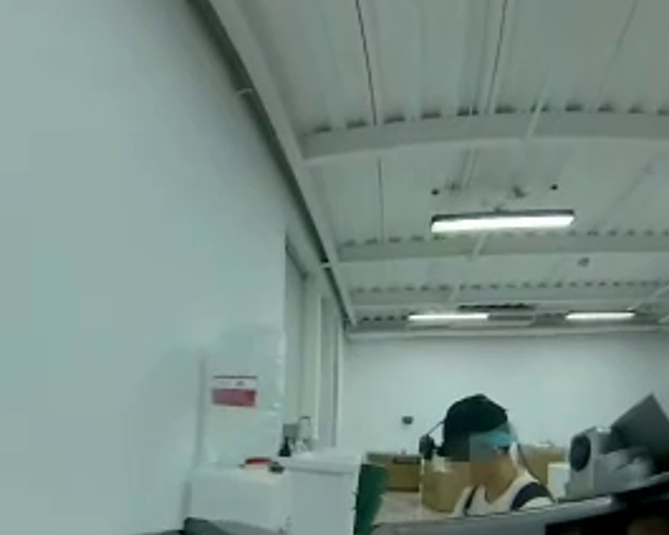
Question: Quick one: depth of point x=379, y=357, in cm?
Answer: approx. 594.5 cm

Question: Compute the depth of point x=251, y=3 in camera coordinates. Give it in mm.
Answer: approx. 1768 mm

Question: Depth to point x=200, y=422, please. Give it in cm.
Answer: approx. 123.0 cm

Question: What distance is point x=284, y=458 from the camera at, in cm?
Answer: approx. 203.2 cm

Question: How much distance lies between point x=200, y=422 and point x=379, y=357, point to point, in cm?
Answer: approx. 492.4 cm

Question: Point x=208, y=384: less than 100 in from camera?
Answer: yes

